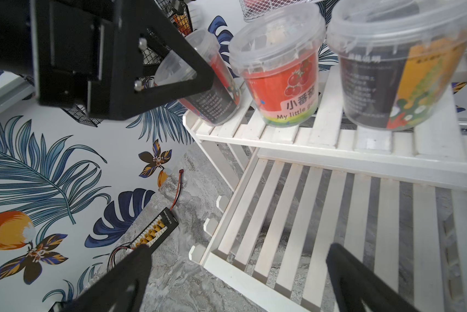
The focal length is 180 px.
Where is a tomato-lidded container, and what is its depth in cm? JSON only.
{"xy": [274, 48], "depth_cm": 11.7}
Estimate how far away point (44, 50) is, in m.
0.092
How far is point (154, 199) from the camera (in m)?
0.586
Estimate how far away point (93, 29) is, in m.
0.103
